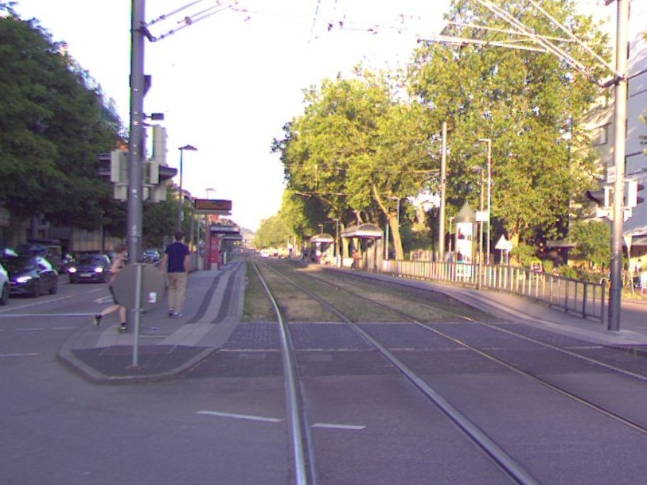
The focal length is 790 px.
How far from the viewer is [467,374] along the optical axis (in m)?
9.69

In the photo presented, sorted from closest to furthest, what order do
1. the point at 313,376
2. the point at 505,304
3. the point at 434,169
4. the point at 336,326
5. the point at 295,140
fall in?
1. the point at 313,376
2. the point at 336,326
3. the point at 505,304
4. the point at 434,169
5. the point at 295,140

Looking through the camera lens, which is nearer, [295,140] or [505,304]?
[505,304]

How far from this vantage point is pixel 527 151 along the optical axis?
5904cm

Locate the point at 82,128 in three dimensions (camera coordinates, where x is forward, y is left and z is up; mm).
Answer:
(50491, 13900, 6523)

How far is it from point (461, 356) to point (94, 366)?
16.0ft

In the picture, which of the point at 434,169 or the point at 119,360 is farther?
the point at 434,169

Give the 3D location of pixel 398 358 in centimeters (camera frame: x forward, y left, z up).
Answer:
(1113, -107, -158)

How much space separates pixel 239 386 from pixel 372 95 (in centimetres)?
6097

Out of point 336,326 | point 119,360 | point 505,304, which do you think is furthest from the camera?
point 505,304

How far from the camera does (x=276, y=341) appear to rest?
13.2 m

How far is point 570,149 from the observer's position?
187 ft

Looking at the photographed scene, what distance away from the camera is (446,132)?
59.0 meters

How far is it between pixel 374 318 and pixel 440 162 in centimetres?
4724

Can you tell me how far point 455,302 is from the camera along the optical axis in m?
23.7

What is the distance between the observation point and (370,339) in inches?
554

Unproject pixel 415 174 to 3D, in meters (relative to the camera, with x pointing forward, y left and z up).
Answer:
(66.09, -7.78, 5.50)

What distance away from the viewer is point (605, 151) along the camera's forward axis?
5821 centimetres

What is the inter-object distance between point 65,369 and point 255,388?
2.92 metres

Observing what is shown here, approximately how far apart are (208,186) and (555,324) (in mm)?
30794

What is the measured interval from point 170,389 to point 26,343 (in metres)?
5.55

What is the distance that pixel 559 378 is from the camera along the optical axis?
940 centimetres
